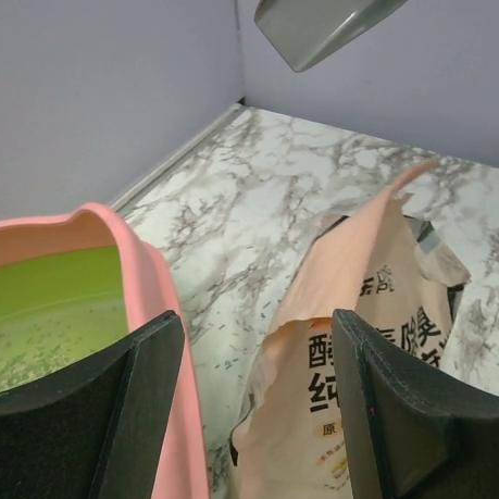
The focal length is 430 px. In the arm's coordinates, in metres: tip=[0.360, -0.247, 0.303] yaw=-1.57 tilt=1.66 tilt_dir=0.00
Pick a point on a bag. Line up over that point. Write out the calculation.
Bag: at (286, 440)
Where the gripper would land: (271, 467)
Offset right in the picture ≈ 0.009 m
Offset up in the picture ≈ 0.011 m
Picture right, in the arm's axes = (cos(yaw), sin(yaw)) = (cos(-1.57), sin(-1.57)) = (0.001, -1.000)
Picture up, in the arm's axes = (-sin(yaw), cos(yaw)) = (1.000, 0.001)
Move = offset right · picture right + offset up · picture up = 0.009 · (0.001, -1.000) + 0.011 · (1.000, 0.001) = (0.011, -0.009) m
Goal = tip + move = (0.360, -0.247) + (0.011, -0.009) = (0.371, -0.256) m
Distance to move = √(0.011² + (-0.009)²) = 0.014 m
Lined up already (within 0.02 m)? 0.014 < 0.02, so yes
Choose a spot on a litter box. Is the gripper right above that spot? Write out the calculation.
Litter box: at (29, 294)
Where the gripper would land: (271, 467)
Offset right in the picture ≈ -0.279 m
Offset up in the picture ≈ 0.231 m
Picture right, in the arm's axes = (cos(yaw), sin(yaw)) = (cos(-1.57), sin(-1.57)) = (0.001, -1.000)
Picture up, in the arm's axes = (-sin(yaw), cos(yaw)) = (1.000, 0.001)
Move = offset right · picture right + offset up · picture up = -0.279 · (0.001, -1.000) + 0.231 · (1.000, 0.001) = (0.231, 0.279) m
Goal = tip + move = (0.360, -0.247) + (0.231, 0.279) = (0.591, 0.032) m
Distance to move = √(0.231² + 0.279²) = 0.362 m
Lined up (within 0.02 m)? 0.362 ≥ 0.02, so no
